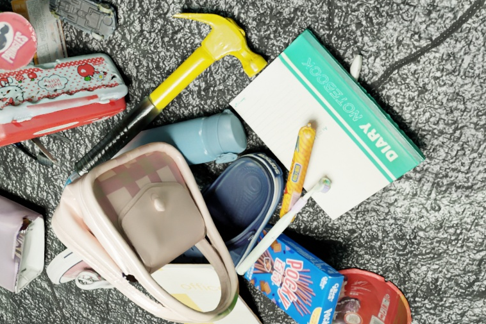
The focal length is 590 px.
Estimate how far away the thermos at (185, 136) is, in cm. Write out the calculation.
Edge pixels: (115, 155), (242, 124)
True size across the line of sight ≈ 18.5 cm
Size in the image = √((242 - 115)² + (155 - 124)²) = 131 px
Depth = focal length × true size / size in the image = 590 × 18.5 / 131 = 83.3 cm
